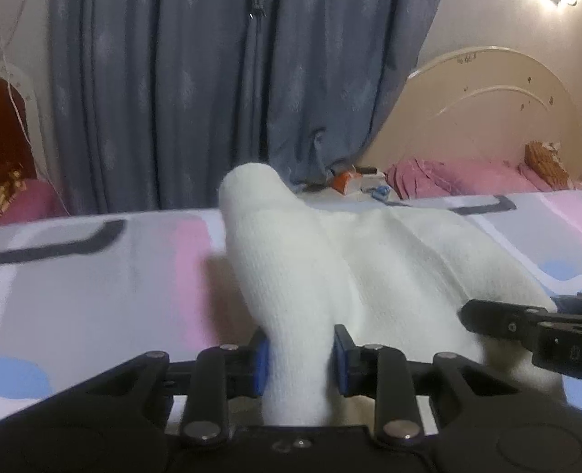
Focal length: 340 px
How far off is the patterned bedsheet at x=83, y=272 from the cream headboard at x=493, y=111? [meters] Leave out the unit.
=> 1.685
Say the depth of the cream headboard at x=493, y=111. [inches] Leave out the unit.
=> 52.3
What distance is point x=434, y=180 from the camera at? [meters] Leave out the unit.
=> 1.304
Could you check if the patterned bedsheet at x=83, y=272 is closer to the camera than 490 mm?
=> Yes.
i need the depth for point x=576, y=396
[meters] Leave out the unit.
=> 0.181
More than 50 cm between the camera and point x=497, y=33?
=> Yes.
